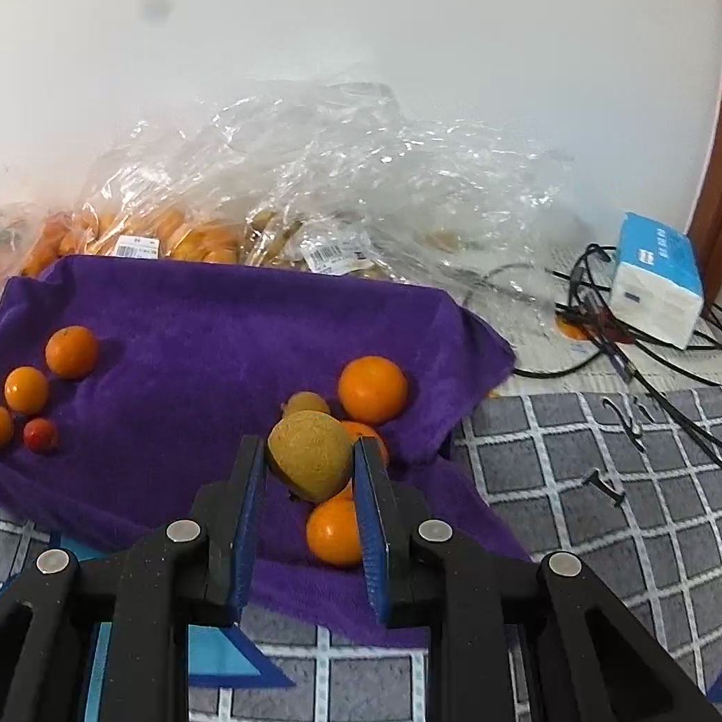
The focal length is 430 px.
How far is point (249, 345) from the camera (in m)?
0.298
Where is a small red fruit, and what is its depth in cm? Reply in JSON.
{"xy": [41, 436], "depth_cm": 22.3}
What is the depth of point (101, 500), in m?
0.210
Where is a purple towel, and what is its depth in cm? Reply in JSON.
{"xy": [204, 347], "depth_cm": 29.9}
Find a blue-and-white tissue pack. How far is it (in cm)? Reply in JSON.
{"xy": [656, 284], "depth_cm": 27.0}
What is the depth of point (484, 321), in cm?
28.1
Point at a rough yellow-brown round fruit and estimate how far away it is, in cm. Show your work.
Position in the image: (309, 445)
Opposite edges: (280, 421), (344, 485)
Apparent size = √((344 - 280)² + (485 - 421)²) = 91 px
True size ≈ 2.5 cm
Depth = focal length × true size / apparent size = 430 × 2.5 / 91 = 11.8 cm
